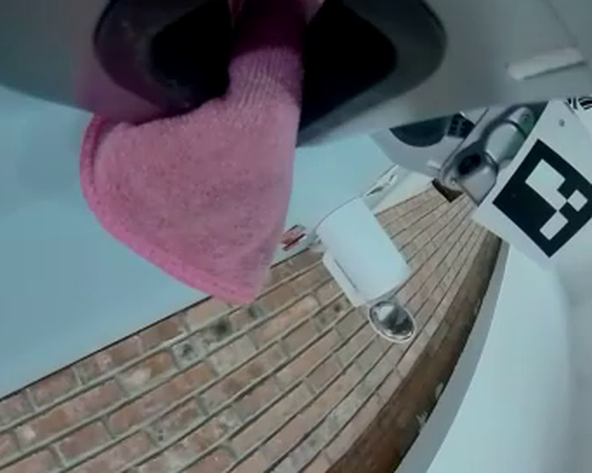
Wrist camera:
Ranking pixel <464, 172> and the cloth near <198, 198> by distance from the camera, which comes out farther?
Pixel <464, 172> is further away.

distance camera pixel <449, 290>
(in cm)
Pixel <449, 290> sits about 114.4 centimetres away.

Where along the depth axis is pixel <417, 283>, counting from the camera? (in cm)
Looks like 103.2 centimetres.

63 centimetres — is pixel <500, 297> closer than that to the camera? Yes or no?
No.

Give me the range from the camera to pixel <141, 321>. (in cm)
Close to 41.6 centimetres.

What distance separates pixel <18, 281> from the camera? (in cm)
I'd estimate 14.0 centimetres.

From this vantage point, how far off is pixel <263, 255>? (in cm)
Close to 10.8 centimetres.

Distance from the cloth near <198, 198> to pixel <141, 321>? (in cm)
That's roughly 44.7 centimetres.

